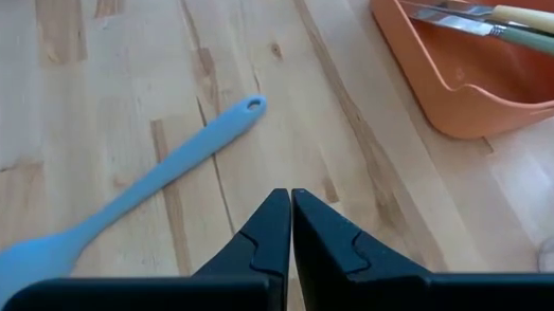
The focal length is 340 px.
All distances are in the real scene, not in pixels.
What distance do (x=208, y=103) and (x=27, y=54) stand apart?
0.18 m

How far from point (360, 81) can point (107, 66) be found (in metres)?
0.23

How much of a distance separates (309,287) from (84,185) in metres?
0.24

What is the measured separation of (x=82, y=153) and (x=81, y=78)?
75 mm

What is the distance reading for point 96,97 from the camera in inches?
11.64

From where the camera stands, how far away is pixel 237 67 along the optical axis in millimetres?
319

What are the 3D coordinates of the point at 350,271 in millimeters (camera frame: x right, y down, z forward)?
(13, 21, 63)

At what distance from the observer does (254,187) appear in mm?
275

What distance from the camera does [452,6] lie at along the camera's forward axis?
1.036ft

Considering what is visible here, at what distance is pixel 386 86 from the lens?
0.32 meters

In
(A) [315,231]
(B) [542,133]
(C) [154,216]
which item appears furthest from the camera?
(B) [542,133]

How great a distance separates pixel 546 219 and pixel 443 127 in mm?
106

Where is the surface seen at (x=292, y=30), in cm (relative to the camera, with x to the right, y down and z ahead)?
(1.5, -12.4, 34.0)

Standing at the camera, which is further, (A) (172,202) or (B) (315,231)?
(A) (172,202)

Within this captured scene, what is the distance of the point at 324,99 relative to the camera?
311 mm

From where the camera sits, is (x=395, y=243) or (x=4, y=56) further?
(x=4, y=56)

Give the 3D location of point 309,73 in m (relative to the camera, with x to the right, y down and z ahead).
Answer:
(0.030, -0.076, 0.321)

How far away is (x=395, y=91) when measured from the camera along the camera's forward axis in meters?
0.32

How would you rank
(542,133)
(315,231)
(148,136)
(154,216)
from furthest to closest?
(542,133) → (148,136) → (154,216) → (315,231)

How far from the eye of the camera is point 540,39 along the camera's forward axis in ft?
0.88

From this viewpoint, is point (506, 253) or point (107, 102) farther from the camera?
point (107, 102)

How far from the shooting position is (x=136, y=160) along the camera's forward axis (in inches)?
10.87

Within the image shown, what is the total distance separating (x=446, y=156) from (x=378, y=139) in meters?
0.06
